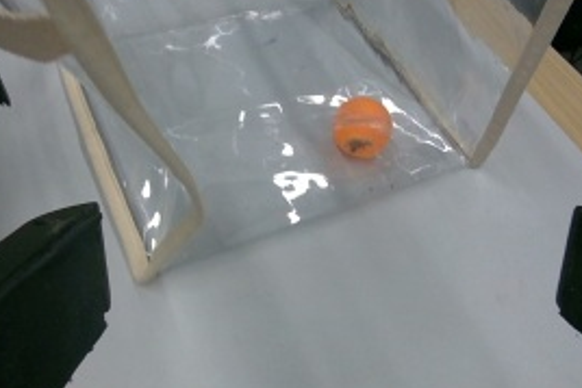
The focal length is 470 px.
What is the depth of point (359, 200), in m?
0.314
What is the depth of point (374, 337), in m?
0.265
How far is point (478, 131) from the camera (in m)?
0.316
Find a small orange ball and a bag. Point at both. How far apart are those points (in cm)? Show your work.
Small orange ball: pixel (361, 131), depth ≈ 31.4 cm
Bag: pixel (218, 35), depth ≈ 38.5 cm
Gap across the image ≈ 13.8 cm
Depth gap = 38.5 - 31.4 = 7.1 cm
Distance = √(gap across the image² + depth gap²) = √(13.8² + 7.1²) = 15.5 cm
